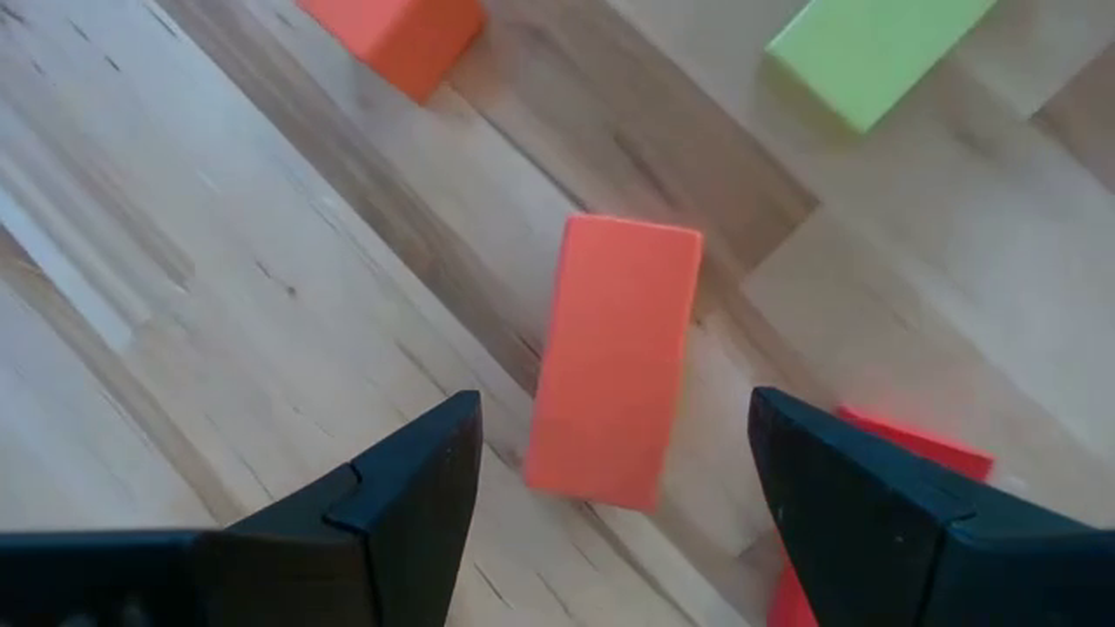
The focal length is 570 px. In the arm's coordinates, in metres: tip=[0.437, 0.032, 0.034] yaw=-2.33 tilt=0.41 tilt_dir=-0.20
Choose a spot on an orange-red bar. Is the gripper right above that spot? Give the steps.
Orange-red bar: at (614, 359)
Going straight down, the gripper lands at: (630, 402)
Gap right in the image ~ -0.004 m
Gap up in the image ~ 0.009 m
Image right, in the arm's axes = (cos(yaw), sin(yaw)) = (cos(-2.33), sin(-2.33)) = (-0.688, -0.725)
Image up, in the arm's axes = (-sin(yaw), cos(yaw)) = (0.725, -0.688)
Move = gap right * image right + gap up * image up = -0.004 * (-0.688, -0.725) + 0.009 * (0.725, -0.688) = (0.009, -0.003) m
New position = tip + move = (0.437, 0.032) + (0.009, -0.003) = (0.446, 0.029) m
Distance to move = sqrt(0.009**2 + (-0.003)**2) = 0.009 m
Lined up (within 0.02 m)? 0.009 < 0.02, so yes
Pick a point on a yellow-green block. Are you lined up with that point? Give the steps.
Yellow-green block: at (871, 54)
Going straight down, the gripper lands at: (630, 402)
Gap right in the image ~ 0.050 m
Gap up in the image ~ 0.075 m
Image right, in the arm's axes = (cos(yaw), sin(yaw)) = (cos(-2.33), sin(-2.33)) = (-0.688, -0.725)
Image up, in the arm's axes = (-sin(yaw), cos(yaw)) = (0.725, -0.688)
Move = gap right * image right + gap up * image up = 0.050 * (-0.688, -0.725) + 0.075 * (0.725, -0.688) = (0.020, -0.088) m
New position = tip + move = (0.437, 0.032) + (0.020, -0.088) = (0.457, -0.056) m
Distance to move = sqrt(0.020**2 + (-0.088)**2) = 0.090 m
Lined up (within 0.02 m)? 0.090 >= 0.02, so no
